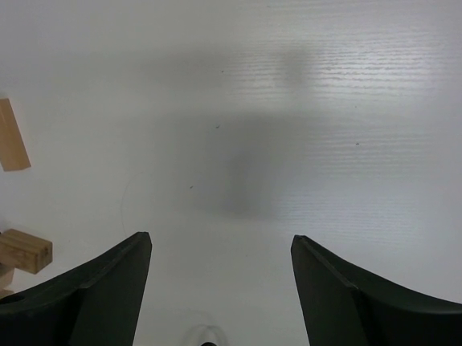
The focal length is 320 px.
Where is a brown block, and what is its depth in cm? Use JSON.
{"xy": [21, 250], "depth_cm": 36.1}
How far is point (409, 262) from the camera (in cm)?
30.1
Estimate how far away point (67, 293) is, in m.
0.079
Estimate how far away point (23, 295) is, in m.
0.078
